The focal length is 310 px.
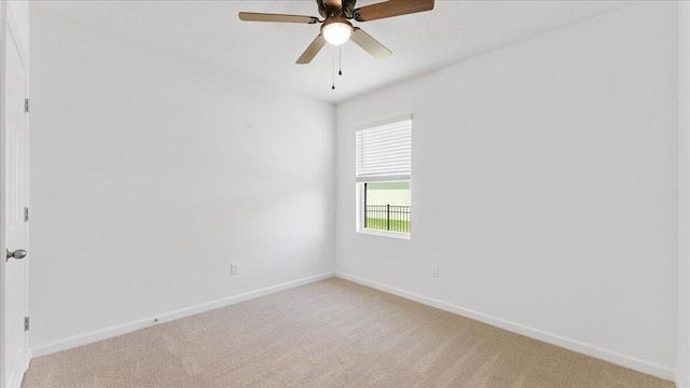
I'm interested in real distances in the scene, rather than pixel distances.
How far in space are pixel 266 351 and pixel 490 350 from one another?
174 centimetres

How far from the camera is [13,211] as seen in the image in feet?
5.94

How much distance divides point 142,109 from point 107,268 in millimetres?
1431

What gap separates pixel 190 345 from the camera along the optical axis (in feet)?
8.10

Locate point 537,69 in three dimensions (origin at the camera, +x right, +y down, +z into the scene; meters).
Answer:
(1.65, -1.06, 2.61)

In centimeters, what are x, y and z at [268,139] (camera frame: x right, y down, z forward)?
(-93, -66, 373)

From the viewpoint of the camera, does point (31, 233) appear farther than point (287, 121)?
No

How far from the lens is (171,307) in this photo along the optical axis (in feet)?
9.67

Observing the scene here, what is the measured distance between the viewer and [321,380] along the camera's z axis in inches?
79.6

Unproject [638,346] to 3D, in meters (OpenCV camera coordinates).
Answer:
(2.06, 1.07, 2.15)

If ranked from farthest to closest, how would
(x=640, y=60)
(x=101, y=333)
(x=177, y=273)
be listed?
(x=177, y=273)
(x=101, y=333)
(x=640, y=60)

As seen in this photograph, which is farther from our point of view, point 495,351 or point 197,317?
point 197,317

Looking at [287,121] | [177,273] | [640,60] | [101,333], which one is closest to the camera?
[640,60]

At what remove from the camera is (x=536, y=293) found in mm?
2617

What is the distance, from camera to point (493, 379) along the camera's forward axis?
6.64 feet

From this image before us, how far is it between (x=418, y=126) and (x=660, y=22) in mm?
1954

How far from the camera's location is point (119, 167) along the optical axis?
8.73 ft

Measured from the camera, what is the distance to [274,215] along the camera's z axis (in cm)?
379

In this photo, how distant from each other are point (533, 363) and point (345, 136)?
3.26 meters

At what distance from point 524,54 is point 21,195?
3980mm

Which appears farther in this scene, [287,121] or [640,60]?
[287,121]

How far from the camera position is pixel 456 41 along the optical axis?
271 cm

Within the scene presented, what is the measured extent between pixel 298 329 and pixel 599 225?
2594mm
